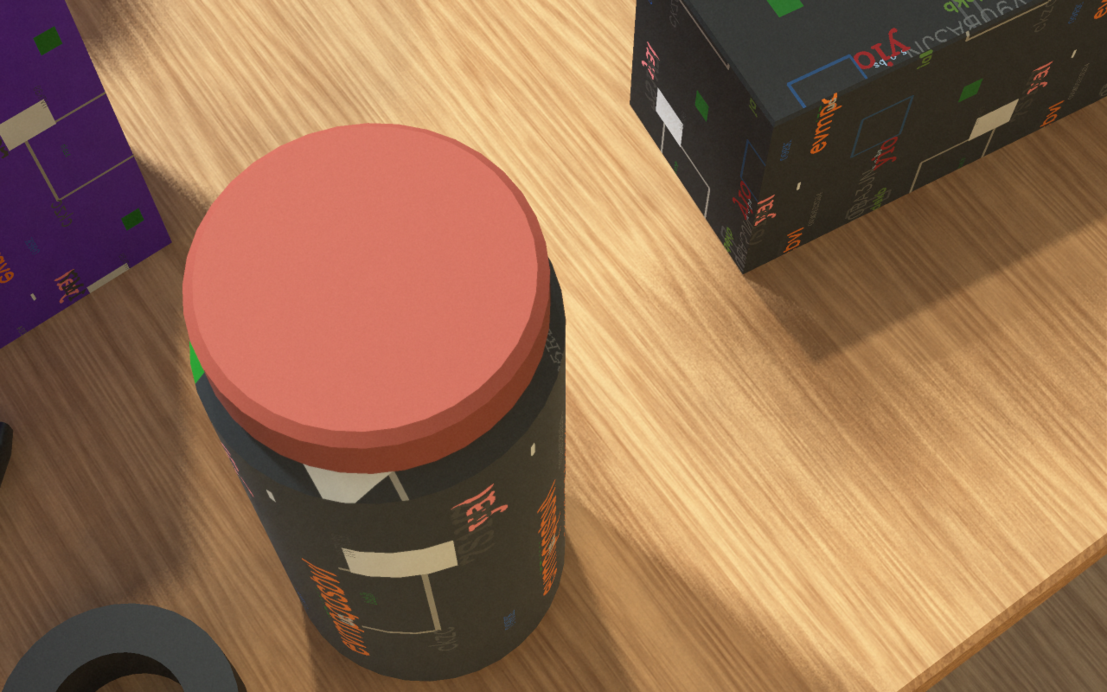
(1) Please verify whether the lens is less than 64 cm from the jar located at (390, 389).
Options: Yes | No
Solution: Yes
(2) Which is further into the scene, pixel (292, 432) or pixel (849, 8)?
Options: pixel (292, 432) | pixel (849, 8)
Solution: pixel (849, 8)
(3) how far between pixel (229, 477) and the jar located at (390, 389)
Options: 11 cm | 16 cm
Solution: 16 cm
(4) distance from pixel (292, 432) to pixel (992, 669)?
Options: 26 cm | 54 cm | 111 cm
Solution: 111 cm
